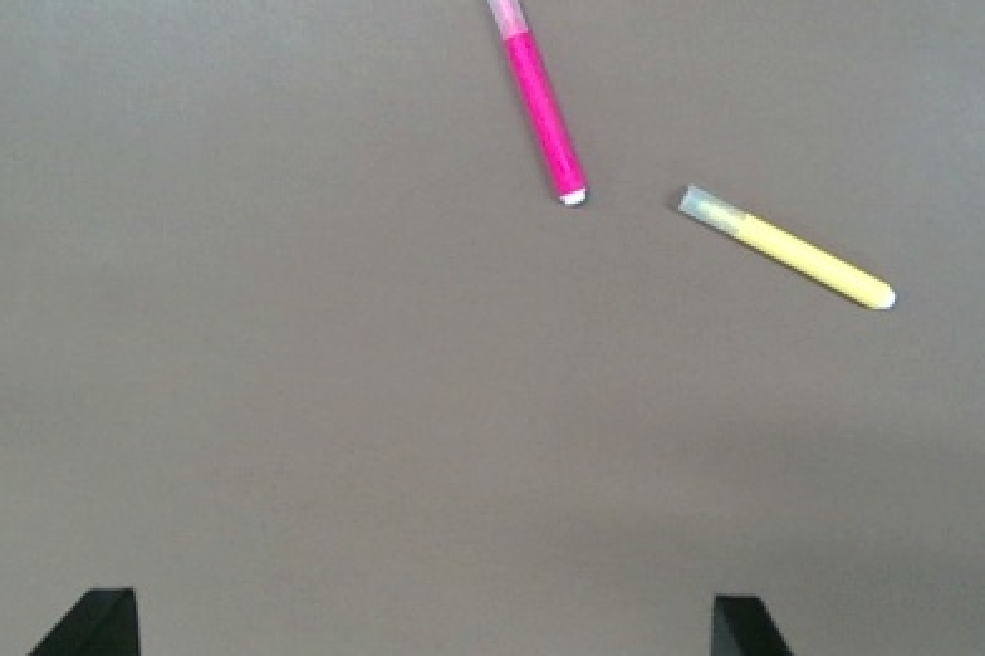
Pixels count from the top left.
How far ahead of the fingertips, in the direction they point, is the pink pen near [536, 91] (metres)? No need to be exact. 0.38 metres
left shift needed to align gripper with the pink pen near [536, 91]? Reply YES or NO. NO
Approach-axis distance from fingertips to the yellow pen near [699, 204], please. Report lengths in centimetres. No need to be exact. 39 centimetres
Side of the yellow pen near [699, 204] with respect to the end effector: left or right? right
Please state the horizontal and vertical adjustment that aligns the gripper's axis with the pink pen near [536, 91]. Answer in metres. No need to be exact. 0.03 metres to the right, then 0.11 metres up
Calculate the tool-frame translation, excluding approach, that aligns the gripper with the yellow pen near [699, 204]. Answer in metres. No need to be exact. 0.13 metres to the right, then 0.05 metres up
